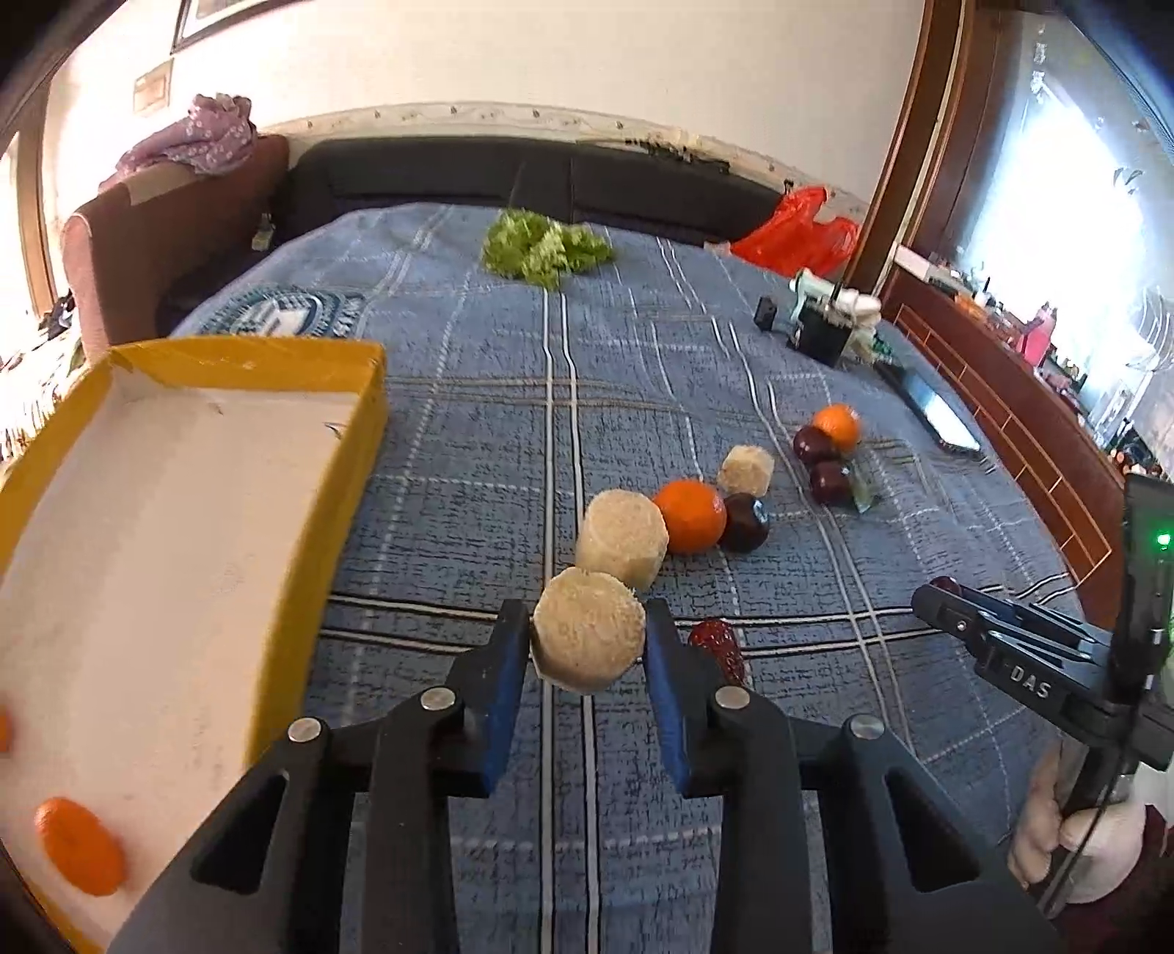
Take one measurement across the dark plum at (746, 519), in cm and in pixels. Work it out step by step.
True size ≈ 2.9 cm
Opposite edges: (743, 553), (749, 494)
Apparent size = √((749 − 743)² + (553 − 494)²) = 59 px
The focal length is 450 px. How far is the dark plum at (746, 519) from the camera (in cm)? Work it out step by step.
Distance = focal length × true size ÷ apparent size = 450 × 2.9 ÷ 59 = 22.1 cm
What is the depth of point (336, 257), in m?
0.380
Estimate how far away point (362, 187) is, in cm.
108.7
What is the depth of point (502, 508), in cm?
20.6
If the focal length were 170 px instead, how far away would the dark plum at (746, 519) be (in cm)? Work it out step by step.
Distance = focal length × true size ÷ apparent size = 170 × 2.9 ÷ 59 = 8.4 cm
